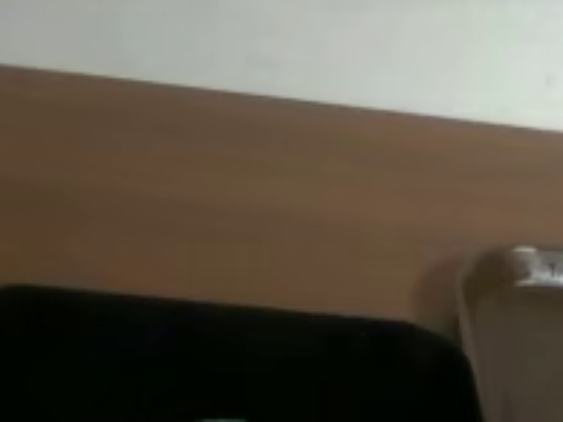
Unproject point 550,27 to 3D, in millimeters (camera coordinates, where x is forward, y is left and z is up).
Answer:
(583, -166, 114)

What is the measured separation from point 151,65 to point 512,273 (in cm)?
28.3

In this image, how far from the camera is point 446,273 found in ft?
1.500

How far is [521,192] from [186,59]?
0.230m

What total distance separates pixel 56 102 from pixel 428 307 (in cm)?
28.2

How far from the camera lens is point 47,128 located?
21.68 inches

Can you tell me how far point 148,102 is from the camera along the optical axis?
0.593 meters

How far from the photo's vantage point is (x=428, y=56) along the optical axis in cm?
59.9

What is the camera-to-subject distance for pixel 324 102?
2.034 feet

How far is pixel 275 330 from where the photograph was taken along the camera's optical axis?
34.8 cm

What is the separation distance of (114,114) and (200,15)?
8.5cm

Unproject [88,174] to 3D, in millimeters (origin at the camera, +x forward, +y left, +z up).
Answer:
(506, 105, 19)

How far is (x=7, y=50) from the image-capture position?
0.619m

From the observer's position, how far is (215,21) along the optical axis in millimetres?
597

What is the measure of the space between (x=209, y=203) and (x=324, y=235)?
0.208 feet

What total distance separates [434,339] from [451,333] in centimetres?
7.3

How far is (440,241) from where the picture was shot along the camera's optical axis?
481mm

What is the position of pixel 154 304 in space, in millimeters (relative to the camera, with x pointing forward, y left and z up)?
(346, 47, -35)
